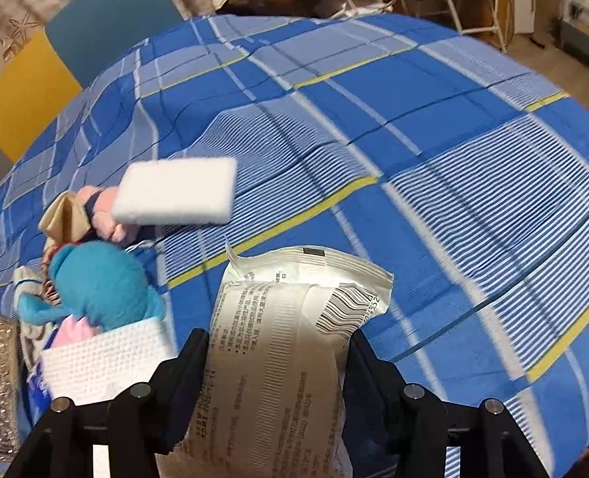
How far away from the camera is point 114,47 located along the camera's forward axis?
1.969 ft

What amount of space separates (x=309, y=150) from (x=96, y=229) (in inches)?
8.10

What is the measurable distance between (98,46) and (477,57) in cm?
93.9

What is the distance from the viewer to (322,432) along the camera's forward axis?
82 millimetres

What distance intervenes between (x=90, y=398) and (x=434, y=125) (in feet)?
1.012

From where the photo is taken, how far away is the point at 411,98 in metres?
0.222

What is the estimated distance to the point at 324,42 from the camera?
32.5cm

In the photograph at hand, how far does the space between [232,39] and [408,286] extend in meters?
0.550

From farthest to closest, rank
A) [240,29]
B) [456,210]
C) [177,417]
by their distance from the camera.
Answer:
1. [240,29]
2. [456,210]
3. [177,417]

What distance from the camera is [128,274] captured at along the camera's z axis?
0.531 ft

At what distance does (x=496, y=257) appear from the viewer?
13.5cm

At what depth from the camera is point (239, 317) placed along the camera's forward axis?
0.361 feet

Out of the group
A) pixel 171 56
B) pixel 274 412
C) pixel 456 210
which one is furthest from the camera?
pixel 171 56

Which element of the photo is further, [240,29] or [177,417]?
[240,29]

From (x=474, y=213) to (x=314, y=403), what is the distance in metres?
0.145

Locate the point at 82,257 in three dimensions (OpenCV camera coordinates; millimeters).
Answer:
(-137, 10, 150)

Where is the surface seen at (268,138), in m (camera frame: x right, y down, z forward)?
(-0.022, -0.087, 0.238)

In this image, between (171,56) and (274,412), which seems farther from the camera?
(171,56)

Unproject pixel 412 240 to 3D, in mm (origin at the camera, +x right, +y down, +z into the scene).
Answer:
(69, 0, 158)

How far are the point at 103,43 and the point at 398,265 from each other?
3.181 feet

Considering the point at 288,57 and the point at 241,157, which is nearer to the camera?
the point at 241,157

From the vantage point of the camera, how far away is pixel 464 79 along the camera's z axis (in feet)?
0.730

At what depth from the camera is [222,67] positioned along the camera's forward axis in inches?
13.79
